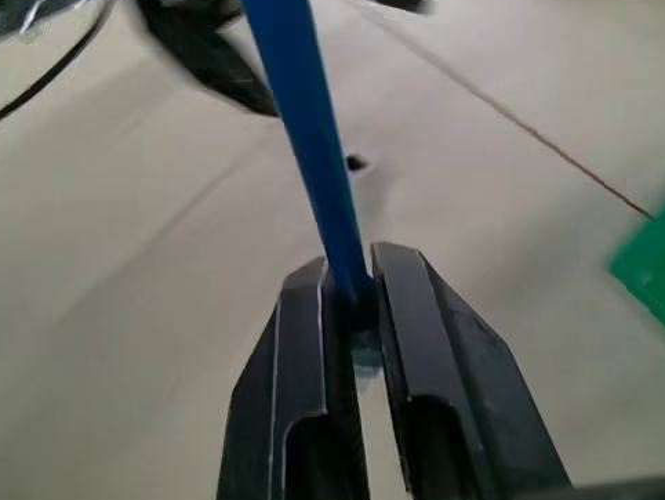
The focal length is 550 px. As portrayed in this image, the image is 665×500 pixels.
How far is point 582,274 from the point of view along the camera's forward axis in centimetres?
27.0

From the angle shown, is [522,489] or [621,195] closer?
[522,489]

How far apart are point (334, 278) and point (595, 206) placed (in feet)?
0.837

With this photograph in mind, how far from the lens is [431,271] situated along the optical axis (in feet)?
0.274

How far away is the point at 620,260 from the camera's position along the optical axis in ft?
0.789

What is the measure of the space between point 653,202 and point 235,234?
0.232 m

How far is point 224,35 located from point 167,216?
16.3 cm

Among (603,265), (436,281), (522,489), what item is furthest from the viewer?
(603,265)

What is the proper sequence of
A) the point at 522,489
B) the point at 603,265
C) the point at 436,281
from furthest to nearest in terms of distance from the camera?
the point at 603,265, the point at 436,281, the point at 522,489

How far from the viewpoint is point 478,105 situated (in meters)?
0.349

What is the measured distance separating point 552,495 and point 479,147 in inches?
11.59

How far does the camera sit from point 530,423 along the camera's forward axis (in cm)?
6.3

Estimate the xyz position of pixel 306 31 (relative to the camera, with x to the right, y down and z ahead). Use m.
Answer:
(-0.003, -0.025, 0.061)

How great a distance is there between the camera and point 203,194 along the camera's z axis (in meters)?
0.366

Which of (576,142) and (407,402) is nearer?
(407,402)

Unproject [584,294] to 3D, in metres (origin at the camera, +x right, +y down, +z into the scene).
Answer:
(0.120, 0.021, 0.264)

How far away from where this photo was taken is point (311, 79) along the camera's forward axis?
64mm

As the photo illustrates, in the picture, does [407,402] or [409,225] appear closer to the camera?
[407,402]

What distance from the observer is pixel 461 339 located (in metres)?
0.071

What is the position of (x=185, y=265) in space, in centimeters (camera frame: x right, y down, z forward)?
(-9.1, 1.0, 33.4)

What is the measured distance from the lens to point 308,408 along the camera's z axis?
0.212 feet

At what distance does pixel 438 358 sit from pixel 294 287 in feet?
0.089

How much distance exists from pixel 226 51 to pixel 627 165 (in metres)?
0.216
